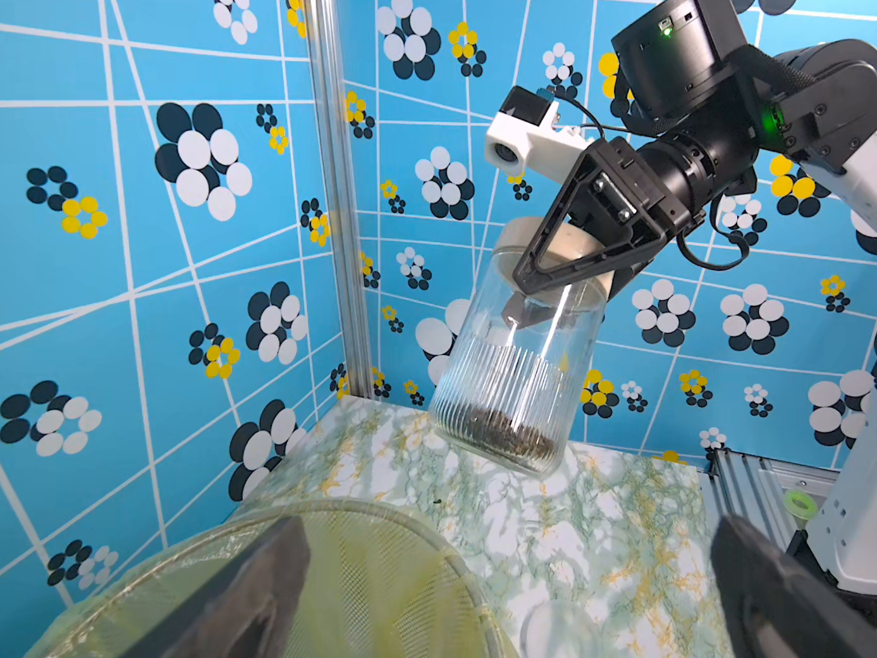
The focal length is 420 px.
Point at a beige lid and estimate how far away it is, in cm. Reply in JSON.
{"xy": [571, 245], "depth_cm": 24.2}
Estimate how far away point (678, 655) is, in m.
0.497
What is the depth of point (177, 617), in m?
0.066
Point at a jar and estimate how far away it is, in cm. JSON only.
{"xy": [511, 382], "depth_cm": 22.8}
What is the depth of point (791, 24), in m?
0.534
